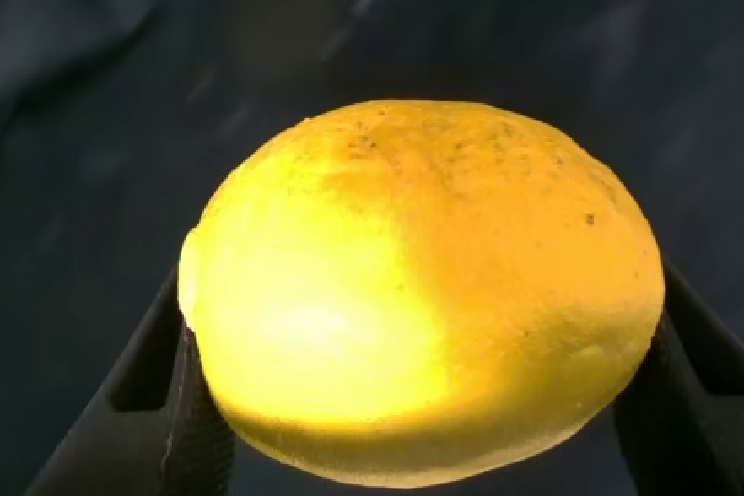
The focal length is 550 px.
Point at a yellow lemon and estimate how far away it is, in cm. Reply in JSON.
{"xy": [420, 272], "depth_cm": 6.6}
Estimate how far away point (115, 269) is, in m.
0.171
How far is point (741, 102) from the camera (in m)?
0.190
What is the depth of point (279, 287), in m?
0.069
